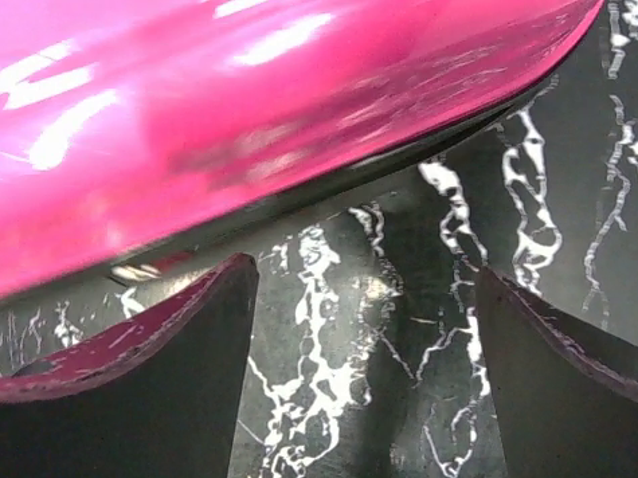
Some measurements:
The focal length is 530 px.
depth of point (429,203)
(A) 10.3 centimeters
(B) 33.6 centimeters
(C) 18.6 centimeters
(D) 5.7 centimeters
(B) 33.6 centimeters
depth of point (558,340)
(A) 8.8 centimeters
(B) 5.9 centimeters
(A) 8.8 centimeters
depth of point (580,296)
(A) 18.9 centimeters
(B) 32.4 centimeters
(B) 32.4 centimeters
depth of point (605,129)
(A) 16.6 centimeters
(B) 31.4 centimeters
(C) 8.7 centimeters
(B) 31.4 centimeters
